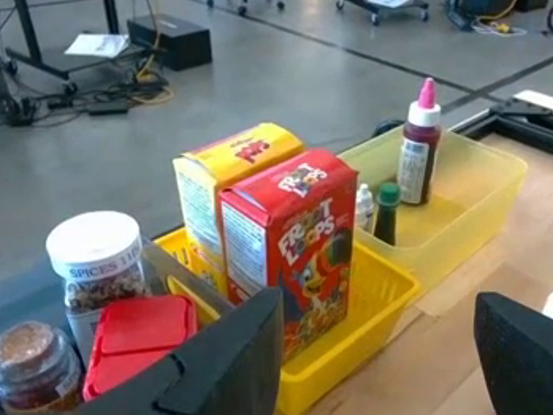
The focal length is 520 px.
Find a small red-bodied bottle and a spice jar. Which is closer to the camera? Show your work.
Small red-bodied bottle: pixel (422, 129), depth ≈ 45.4 cm
Spice jar: pixel (32, 366), depth ≈ 25.4 cm
Depths: 25.4 < 45.4
Answer: spice jar
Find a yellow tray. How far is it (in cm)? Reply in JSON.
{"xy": [384, 287], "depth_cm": 34.0}
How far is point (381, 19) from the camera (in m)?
4.178
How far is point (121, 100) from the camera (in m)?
2.733
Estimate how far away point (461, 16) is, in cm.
418.6
